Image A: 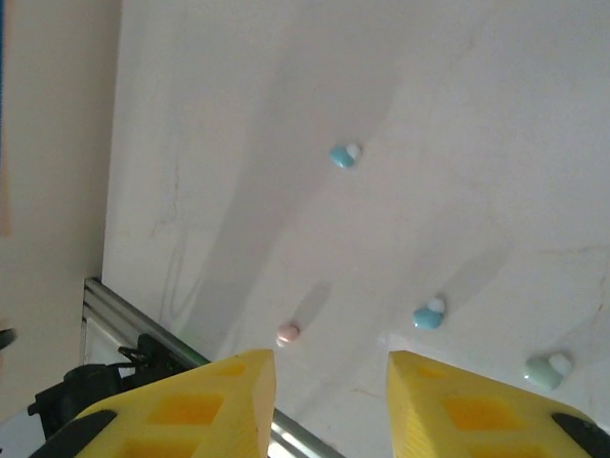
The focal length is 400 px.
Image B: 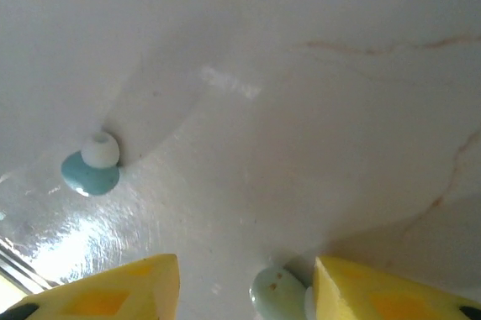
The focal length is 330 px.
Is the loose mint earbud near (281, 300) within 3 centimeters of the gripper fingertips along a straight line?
yes
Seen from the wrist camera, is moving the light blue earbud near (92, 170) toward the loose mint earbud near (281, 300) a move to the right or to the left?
right
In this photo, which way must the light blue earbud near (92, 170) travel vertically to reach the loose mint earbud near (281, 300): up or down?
down
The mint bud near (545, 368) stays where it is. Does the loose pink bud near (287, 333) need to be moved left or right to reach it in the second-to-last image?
right
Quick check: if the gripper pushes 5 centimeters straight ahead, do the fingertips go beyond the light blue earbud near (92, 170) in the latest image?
yes
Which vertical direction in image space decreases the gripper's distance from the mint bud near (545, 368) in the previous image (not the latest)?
down
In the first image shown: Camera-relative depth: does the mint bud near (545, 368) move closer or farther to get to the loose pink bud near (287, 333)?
farther
